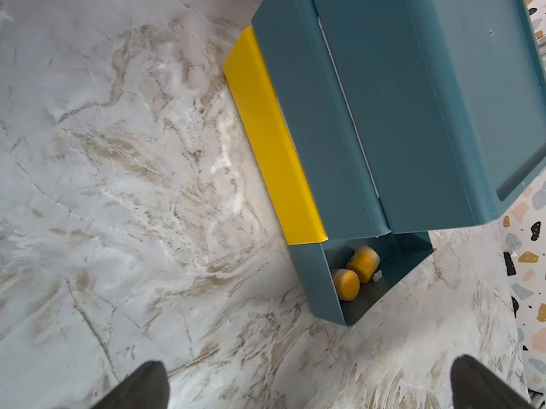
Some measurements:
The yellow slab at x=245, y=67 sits 0.268 meters from the gripper's fingertips.
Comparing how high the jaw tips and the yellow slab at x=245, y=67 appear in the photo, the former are lower.
